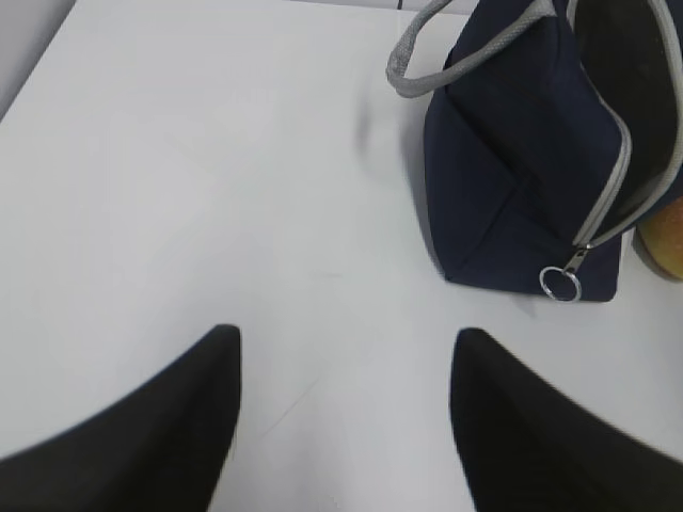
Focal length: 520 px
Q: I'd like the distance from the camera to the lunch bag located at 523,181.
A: 0.343 m
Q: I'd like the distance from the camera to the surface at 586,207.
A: 0.316 m
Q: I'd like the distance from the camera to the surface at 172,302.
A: 0.371 m
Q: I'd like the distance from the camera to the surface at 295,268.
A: 0.395 m
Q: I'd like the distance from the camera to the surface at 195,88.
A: 0.515 m
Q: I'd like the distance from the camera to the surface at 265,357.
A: 0.351 m
